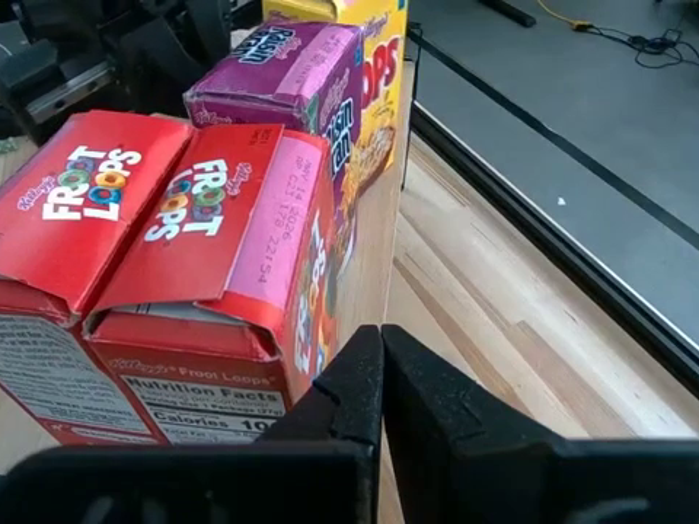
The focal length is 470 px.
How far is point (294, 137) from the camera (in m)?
0.128
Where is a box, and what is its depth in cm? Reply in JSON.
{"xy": [5, 286], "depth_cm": 9.8}
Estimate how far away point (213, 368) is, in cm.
9.4
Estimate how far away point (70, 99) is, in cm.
25.1
